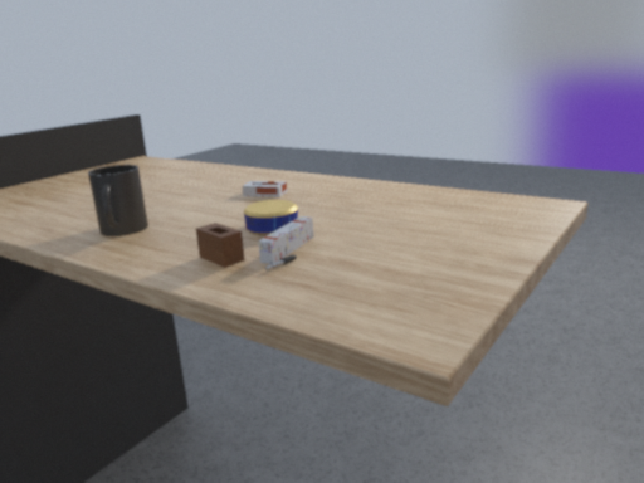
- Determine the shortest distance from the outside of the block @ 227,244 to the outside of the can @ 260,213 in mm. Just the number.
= 74
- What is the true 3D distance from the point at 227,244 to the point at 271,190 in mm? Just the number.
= 345
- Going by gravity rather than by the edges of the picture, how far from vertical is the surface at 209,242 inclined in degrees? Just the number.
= 1
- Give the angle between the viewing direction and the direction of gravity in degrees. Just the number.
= 70
